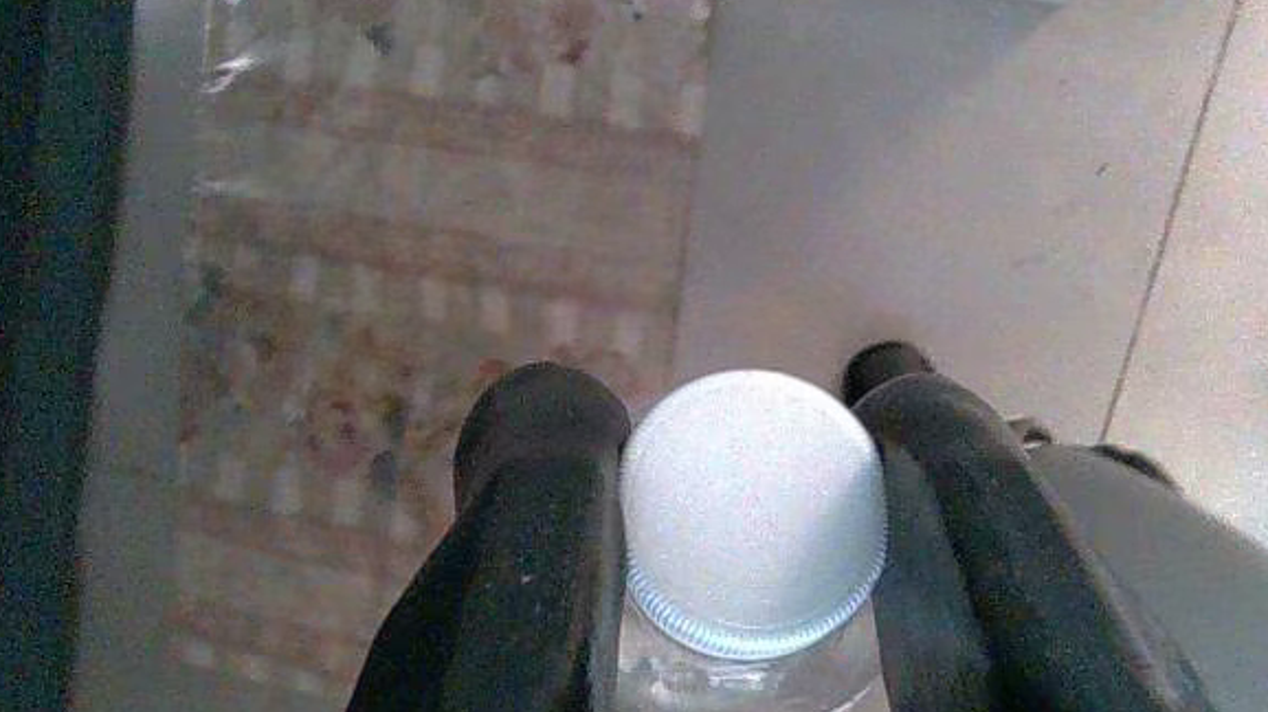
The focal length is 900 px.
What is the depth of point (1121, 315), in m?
0.625
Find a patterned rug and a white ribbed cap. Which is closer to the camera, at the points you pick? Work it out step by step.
Patterned rug: pixel (449, 126), depth: about 66.4 cm
White ribbed cap: pixel (752, 473), depth: about 8.9 cm
Compare the depths: 8.9 < 66.4
Answer: white ribbed cap
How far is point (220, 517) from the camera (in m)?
0.735
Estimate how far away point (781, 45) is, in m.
0.625
